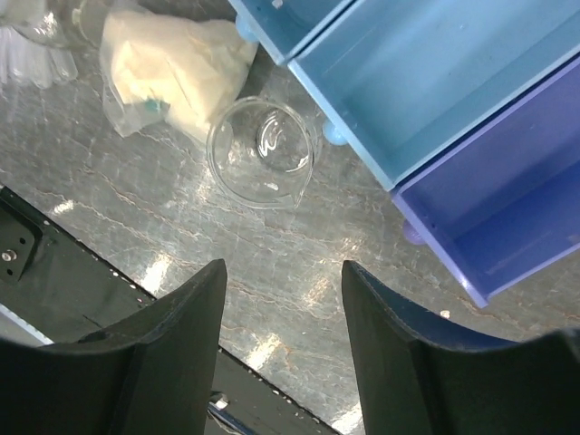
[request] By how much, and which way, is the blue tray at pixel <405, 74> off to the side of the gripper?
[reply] 75 millimetres right
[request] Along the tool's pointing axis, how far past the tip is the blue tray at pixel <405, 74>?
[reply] Roughly 127 millimetres
